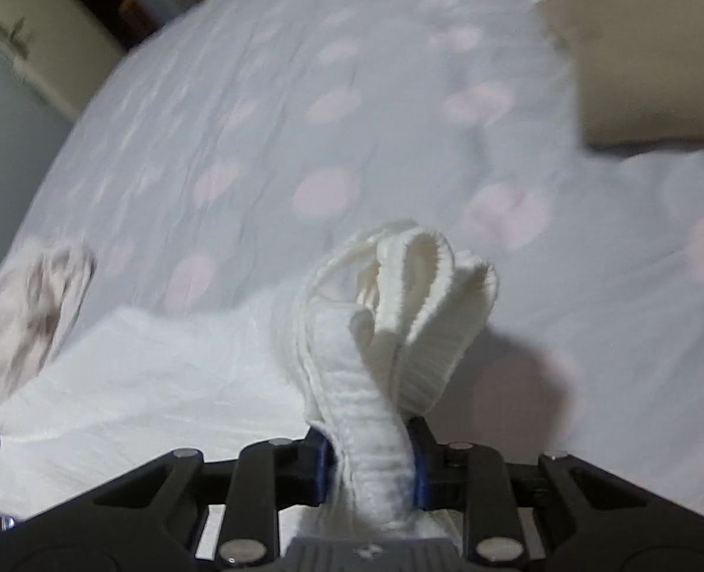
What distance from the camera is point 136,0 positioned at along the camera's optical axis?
2629mm

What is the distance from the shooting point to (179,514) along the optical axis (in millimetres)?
65

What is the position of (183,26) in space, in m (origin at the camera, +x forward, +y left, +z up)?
(1.156, 0.540, 0.835)

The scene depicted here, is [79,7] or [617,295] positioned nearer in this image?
[617,295]

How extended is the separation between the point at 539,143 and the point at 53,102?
233.0 centimetres

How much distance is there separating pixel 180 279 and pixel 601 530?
0.443 meters

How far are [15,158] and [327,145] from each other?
193.6cm

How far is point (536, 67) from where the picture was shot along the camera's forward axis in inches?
14.54

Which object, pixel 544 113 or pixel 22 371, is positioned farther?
pixel 22 371

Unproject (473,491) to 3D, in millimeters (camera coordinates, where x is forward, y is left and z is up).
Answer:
(73, -22, -38)

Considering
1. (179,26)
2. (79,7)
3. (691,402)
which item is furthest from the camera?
(79,7)

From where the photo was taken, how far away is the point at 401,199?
1.163 ft

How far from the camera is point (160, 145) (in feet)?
2.159

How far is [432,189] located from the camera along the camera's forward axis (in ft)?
1.132

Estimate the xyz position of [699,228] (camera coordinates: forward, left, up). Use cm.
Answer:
(23.4, -23.9, 4.6)

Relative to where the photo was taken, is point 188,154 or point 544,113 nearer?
point 544,113

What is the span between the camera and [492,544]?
0.182ft

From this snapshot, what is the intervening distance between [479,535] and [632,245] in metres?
0.265

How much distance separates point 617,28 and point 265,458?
0.397 meters

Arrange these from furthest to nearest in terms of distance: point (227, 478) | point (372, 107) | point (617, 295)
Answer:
point (372, 107) > point (617, 295) > point (227, 478)

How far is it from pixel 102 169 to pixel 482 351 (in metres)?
0.822

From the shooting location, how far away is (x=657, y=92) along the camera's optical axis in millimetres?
245

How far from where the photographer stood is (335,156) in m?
0.421
